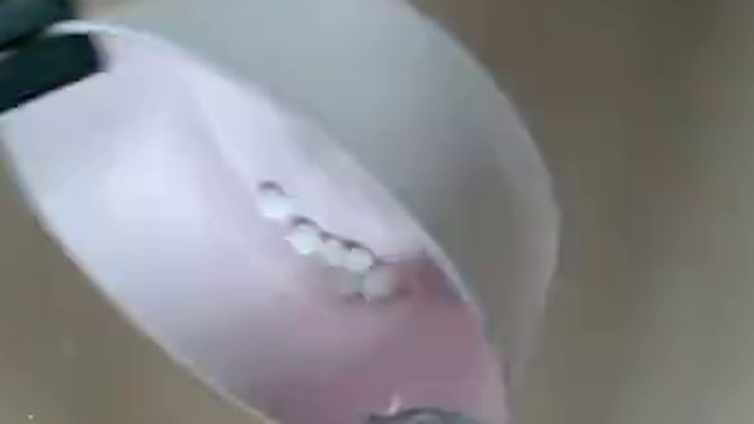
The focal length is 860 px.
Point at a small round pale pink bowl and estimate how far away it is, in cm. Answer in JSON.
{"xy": [262, 73], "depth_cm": 15.2}
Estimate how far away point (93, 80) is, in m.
0.191
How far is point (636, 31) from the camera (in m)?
0.395
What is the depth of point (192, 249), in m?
0.231
